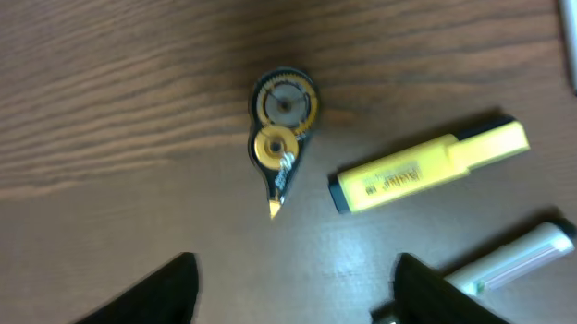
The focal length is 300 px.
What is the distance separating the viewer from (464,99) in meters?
0.184

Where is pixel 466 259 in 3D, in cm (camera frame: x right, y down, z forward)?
(11.8, 6.5, 19.6)

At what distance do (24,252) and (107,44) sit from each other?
19.4 centimetres

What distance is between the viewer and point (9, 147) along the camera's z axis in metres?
0.249

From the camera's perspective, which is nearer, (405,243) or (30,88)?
(405,243)

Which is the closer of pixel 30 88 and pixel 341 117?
pixel 341 117

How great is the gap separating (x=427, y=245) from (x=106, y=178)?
0.243 metres

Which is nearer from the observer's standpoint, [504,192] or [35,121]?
[504,192]

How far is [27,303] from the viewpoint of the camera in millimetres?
267

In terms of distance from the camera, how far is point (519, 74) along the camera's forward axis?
0.581 ft

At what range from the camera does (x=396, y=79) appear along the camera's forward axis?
19.0cm

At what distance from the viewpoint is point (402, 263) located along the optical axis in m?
0.087

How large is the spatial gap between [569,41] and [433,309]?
188 mm

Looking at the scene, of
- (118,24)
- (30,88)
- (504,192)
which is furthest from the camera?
(30,88)

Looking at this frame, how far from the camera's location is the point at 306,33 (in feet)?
0.644

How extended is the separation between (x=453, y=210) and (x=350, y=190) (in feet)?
0.230

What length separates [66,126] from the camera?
0.237 metres

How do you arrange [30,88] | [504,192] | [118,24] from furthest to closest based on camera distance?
1. [30,88]
2. [118,24]
3. [504,192]

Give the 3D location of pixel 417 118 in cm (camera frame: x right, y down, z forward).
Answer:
(8.3, -2.8, 19.1)

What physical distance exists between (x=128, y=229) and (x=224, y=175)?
0.307 ft

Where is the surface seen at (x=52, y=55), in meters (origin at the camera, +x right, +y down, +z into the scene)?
(-0.182, -0.082, 0.232)

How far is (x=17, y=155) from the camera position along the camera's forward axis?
0.249m
